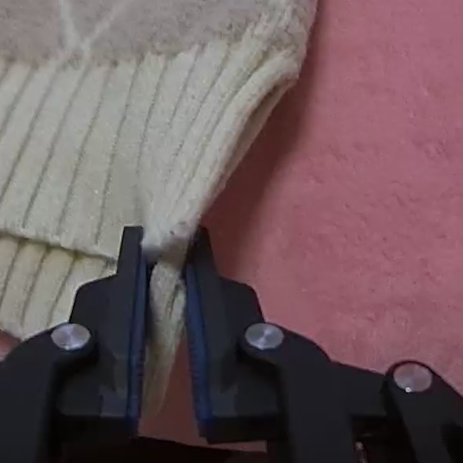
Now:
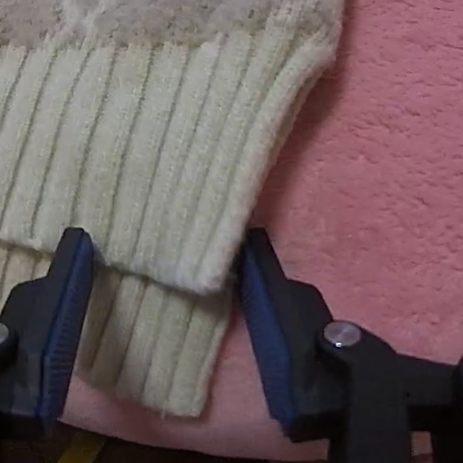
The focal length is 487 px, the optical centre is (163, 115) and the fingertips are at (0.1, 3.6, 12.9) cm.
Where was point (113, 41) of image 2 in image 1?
[107, 61]
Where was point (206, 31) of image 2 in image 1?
[184, 43]
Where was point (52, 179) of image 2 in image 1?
[49, 178]
